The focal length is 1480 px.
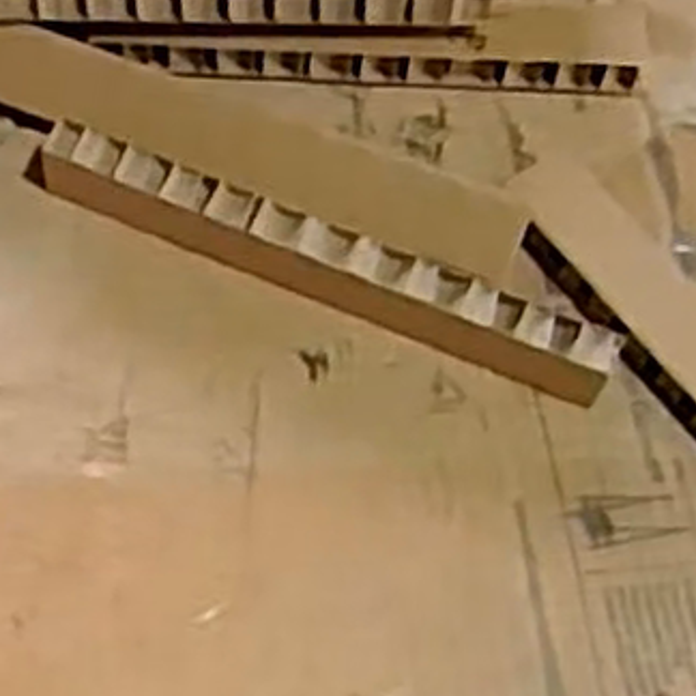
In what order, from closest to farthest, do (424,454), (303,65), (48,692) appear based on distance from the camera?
1. (48,692)
2. (424,454)
3. (303,65)

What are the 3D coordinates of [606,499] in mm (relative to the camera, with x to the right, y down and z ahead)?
(84, 50, 492)

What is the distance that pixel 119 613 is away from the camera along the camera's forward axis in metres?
0.46

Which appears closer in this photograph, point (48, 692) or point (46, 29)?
point (48, 692)

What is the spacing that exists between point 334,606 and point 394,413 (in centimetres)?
7.1

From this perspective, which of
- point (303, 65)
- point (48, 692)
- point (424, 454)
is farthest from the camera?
point (303, 65)

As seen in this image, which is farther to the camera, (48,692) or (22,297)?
(22,297)

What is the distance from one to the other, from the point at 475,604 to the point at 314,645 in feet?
0.17

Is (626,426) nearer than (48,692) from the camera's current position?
No

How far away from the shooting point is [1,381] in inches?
19.08

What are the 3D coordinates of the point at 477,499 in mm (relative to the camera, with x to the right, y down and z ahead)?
(42, 50, 487)

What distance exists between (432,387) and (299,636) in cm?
9.9

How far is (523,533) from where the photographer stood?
0.48 m

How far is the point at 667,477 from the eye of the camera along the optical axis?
49.9 centimetres

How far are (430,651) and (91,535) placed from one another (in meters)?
0.11

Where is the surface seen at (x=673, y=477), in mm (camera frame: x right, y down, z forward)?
(107, 43, 499)

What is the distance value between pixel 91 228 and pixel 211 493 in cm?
10.9

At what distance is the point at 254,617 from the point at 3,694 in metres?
0.08

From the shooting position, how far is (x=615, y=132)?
56.4cm

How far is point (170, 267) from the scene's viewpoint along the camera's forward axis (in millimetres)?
514

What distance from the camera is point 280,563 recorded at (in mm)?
467

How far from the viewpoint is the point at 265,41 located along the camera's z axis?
1.768 ft

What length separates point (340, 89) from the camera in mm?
554
